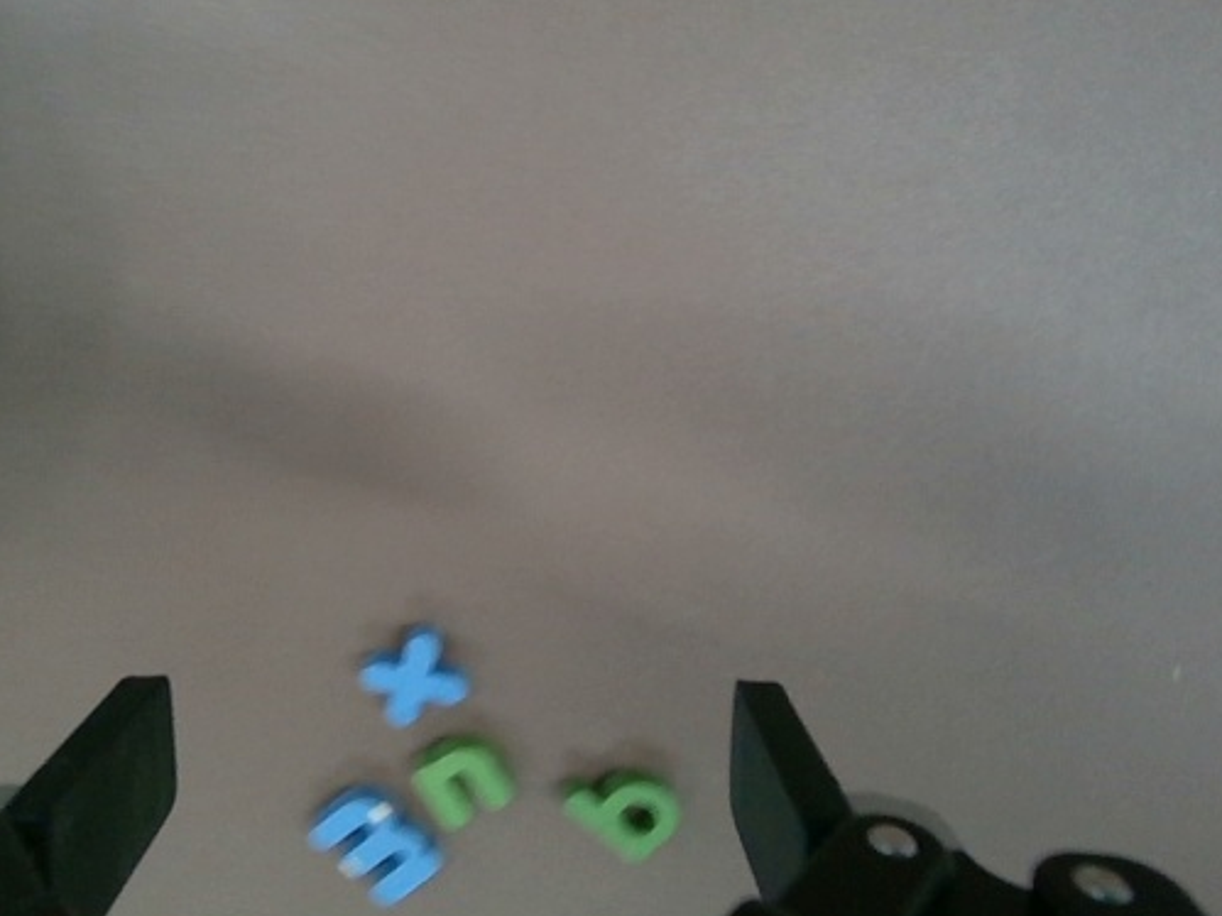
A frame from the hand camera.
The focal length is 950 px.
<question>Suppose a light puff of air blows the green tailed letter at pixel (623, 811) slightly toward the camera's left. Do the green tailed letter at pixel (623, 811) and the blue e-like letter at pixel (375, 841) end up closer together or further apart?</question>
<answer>Closer together</answer>
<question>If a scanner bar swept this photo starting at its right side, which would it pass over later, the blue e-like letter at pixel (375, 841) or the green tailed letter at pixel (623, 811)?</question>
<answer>The blue e-like letter</answer>
